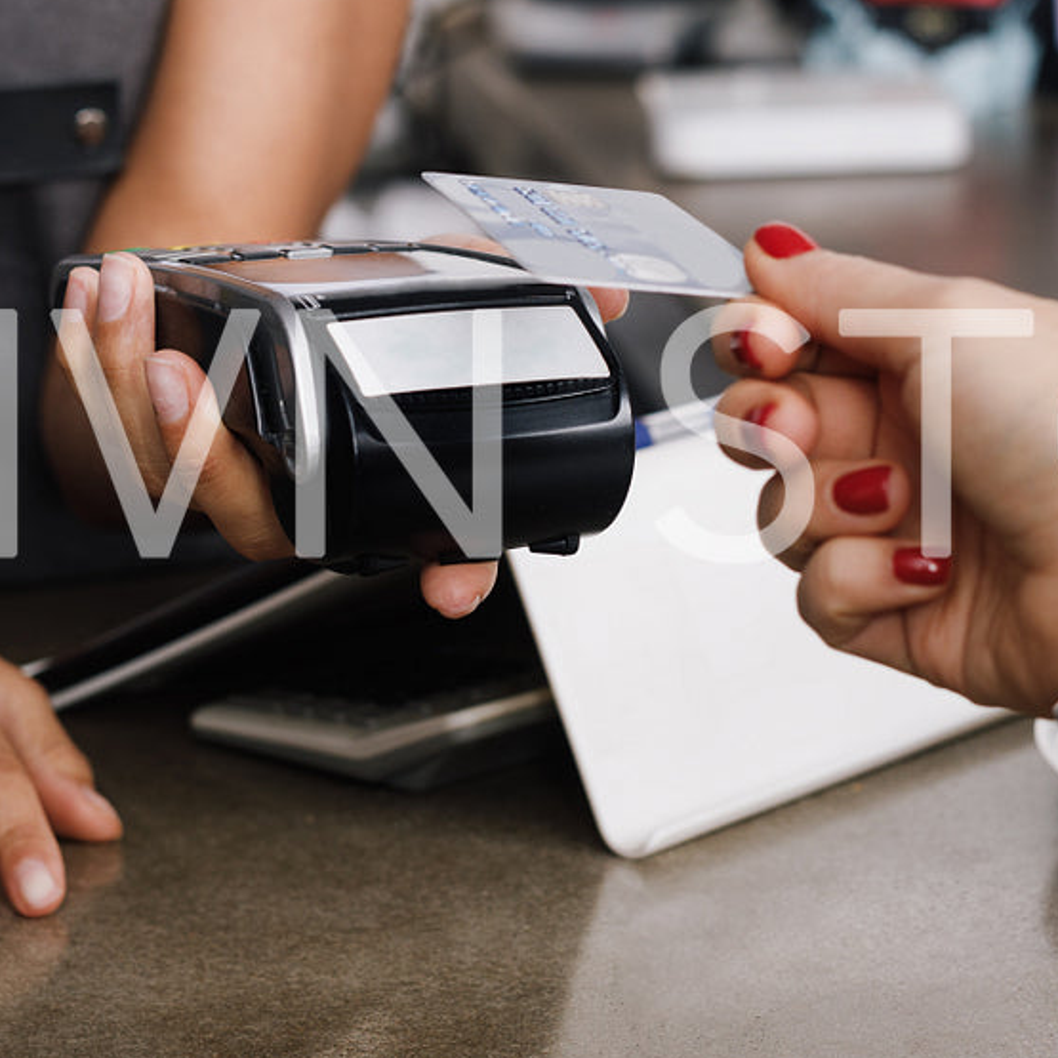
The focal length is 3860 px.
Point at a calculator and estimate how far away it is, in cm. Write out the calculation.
Location: (395, 727)
Edge pixels: (191, 729), (559, 727)
Size in the image = √((559 − 191)² + (729 − 727)²) = 368 px
Actual size ≈ 12.4 cm
Distance = focal length × actual size ÷ size in the image = 3860 × 12.4 ÷ 368 = 130.1 cm
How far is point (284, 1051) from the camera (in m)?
1.118
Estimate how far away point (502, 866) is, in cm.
123.8
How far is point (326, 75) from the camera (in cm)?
163.0
